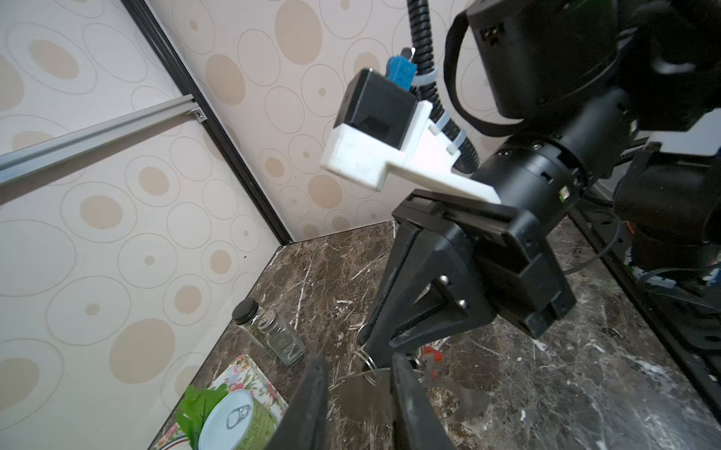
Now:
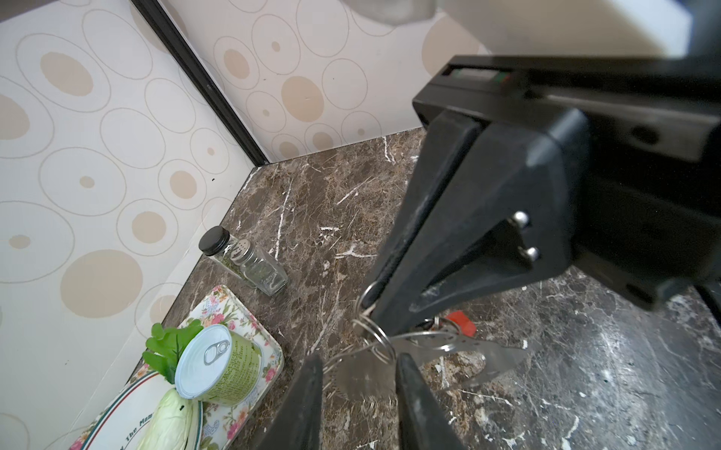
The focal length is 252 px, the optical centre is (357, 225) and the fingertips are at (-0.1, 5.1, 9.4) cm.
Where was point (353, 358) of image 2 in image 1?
[353, 381]
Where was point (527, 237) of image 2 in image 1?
[453, 292]
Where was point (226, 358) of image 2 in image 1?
[247, 422]
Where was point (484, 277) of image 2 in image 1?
[439, 323]
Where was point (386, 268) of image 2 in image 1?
[374, 314]
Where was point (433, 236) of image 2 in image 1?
[397, 290]
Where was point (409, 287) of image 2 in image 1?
[387, 325]
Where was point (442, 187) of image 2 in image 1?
[402, 263]
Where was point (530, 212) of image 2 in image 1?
[448, 275]
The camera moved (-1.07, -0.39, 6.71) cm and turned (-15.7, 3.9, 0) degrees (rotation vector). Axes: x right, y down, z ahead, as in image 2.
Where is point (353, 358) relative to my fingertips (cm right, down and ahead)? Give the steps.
Match in image 1: (353, 381)
Lens distortion: small, but non-square pixels can throw off triangulation
Depth by eye ≈ 11.2 cm
Right of the camera ≈ -0.2 cm
Down from the camera ≈ 5.6 cm
From the fingertips = (right, down, depth) - fingertips = (-0.2, 5.6, 11.2) - (-0.1, 5.1, 9.4) = (-0.1, 0.5, 1.8) cm
Would closing now pinch that exact spot? maybe
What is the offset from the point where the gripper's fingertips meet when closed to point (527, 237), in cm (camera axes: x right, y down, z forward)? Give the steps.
Match in image 1: (453, 292)
Lens distortion: small
With the camera's turn undone = (453, 292) rotated by (15.7, -3.9, 0) degrees = (431, 221)
Disparity in x = 431 - 527 = -96 px
Pixels from centre = 431 - 357 = 74 px
Depth = (focal length × move right - pixels from centre × move ahead) / disparity = (252 × (-1.07) - 74 × 6.71) / (-96) = (-269.64 - 496.54) / (-96) = -766.18 / (-96) = 8.0 cm
Right of the camera = (x - centre x) × depth / focal length = (527 - 357) × 8.0 / 252 = 5.4 cm
Down from the camera = (y - centre y) × depth / focal length = (237 - 225) × 8.0 / 252 = 0.4 cm
From the fingertips = (right, down, depth) - fingertips = (5.4, 0.4, 8.0) - (-0.1, 5.1, 9.4) = (5.5, -4.7, -1.4) cm
Would closing now pinch that exact spot? no
